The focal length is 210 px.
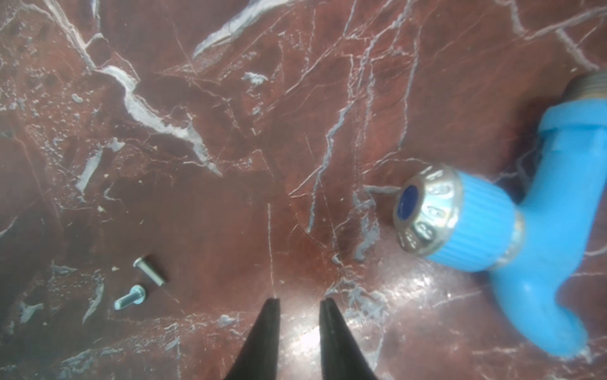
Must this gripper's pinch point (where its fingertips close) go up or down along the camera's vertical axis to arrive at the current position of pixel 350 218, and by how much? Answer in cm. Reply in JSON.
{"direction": "up", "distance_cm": 3.4}

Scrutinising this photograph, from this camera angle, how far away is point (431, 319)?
114 millimetres

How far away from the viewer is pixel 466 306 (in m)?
0.111

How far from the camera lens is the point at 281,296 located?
0.420ft

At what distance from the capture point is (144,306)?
0.144 meters

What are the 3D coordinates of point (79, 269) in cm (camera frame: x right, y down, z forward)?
(-15.8, 5.6, 15.4)

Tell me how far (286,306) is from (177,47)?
16.8cm

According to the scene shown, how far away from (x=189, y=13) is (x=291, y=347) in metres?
0.204

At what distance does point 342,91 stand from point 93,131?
173 millimetres

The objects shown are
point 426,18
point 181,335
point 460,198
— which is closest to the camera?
point 460,198

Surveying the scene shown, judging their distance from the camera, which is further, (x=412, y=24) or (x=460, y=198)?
(x=412, y=24)

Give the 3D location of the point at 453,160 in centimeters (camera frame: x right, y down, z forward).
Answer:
(8.1, -1.3, 11.2)

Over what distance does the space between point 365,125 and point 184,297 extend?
5.91 inches

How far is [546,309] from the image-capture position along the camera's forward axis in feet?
0.289

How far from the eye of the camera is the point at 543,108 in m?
0.105

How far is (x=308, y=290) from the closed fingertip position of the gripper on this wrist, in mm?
31

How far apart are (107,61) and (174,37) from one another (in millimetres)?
54

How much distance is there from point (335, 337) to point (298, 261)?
0.057 metres

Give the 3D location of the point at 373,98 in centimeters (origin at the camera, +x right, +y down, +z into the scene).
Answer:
(4.2, -4.6, 11.9)

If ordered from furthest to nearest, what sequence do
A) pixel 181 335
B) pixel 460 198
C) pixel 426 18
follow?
pixel 181 335 > pixel 426 18 > pixel 460 198

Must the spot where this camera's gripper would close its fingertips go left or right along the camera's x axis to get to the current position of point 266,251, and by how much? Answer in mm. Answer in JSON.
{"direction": "left", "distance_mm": 20}

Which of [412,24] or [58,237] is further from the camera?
[58,237]

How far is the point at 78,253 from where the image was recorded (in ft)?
0.504

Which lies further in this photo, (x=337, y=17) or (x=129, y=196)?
(x=129, y=196)

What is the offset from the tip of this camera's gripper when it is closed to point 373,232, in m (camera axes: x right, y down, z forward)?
(0.041, -0.027, 0.024)

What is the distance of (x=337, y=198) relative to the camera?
0.401 feet

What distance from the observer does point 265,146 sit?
130 mm
